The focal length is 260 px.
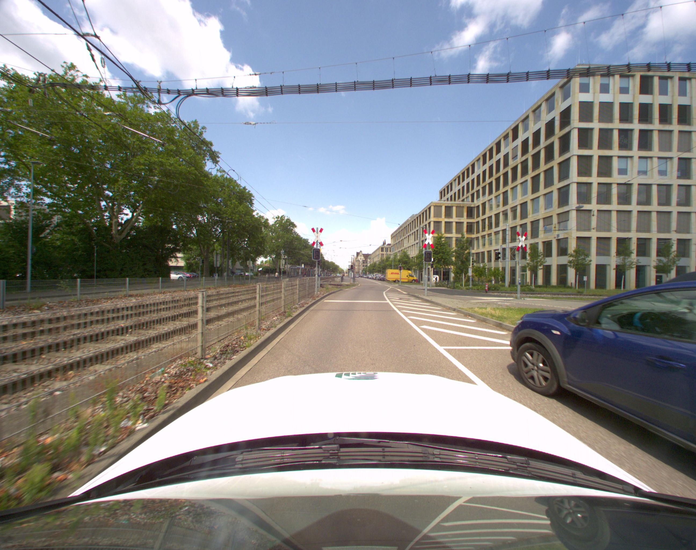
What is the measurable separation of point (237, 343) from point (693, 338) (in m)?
5.74

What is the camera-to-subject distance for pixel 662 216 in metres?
36.1

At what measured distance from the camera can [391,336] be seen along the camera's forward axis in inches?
246

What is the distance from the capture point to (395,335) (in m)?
6.26

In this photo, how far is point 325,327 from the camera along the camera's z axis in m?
7.20

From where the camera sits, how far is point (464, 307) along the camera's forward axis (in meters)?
10.6

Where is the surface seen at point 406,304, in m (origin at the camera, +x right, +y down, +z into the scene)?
(2.63, 1.50, 12.80)

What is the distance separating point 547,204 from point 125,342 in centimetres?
5189

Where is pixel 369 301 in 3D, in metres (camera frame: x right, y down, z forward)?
(0.89, 1.49, 14.07)

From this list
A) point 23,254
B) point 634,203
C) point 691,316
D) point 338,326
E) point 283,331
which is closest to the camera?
point 691,316

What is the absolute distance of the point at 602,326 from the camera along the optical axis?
2.62m

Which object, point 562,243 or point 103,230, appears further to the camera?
point 562,243

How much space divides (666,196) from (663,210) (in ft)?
6.66

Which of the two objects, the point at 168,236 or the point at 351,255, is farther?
the point at 351,255

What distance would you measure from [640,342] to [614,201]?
4840 cm

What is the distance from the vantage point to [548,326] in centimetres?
313

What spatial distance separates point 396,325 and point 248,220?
34.5 meters

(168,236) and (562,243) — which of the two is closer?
(168,236)

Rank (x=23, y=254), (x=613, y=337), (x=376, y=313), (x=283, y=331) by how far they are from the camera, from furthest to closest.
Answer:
(x=23, y=254) > (x=376, y=313) > (x=283, y=331) > (x=613, y=337)

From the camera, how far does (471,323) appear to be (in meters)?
7.88

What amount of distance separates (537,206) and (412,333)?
1950 inches

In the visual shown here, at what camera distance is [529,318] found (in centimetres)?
352

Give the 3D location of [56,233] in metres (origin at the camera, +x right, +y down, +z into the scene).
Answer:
(-22.50, -2.96, 19.76)
